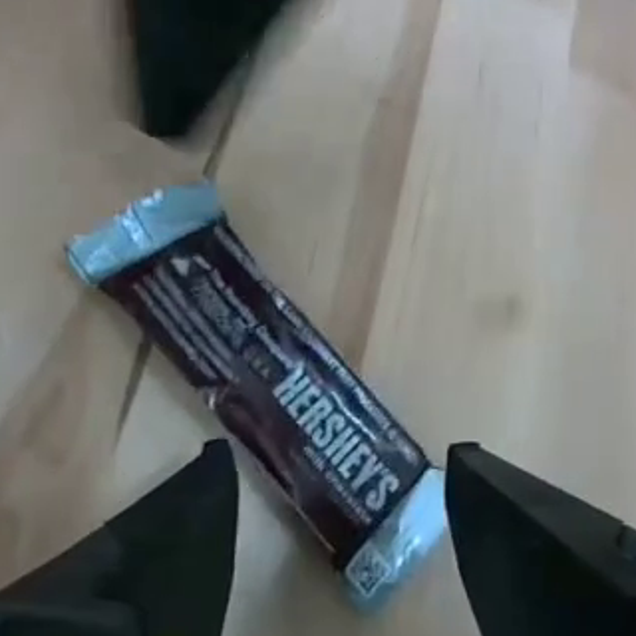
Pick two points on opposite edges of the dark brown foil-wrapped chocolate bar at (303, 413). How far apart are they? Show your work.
Actual span ~ 9.0 cm
Endpoints: (128, 208), (422, 553)
Span in the image = sqrt((422 - 128)**2 + (553 - 208)**2) = 453 px
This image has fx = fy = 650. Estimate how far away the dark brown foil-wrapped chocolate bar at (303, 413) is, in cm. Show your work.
Distance from the camera = focal length * actual span / span in the image = 650 * 9.0 / 453 = 12.9 cm
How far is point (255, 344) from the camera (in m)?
0.126
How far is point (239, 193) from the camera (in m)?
0.144
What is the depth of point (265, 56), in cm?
15.9
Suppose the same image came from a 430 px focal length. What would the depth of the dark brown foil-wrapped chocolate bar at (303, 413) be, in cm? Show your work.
Distance from the camera = focal length * actual span / span in the image = 430 * 9.0 / 453 = 8.5 cm
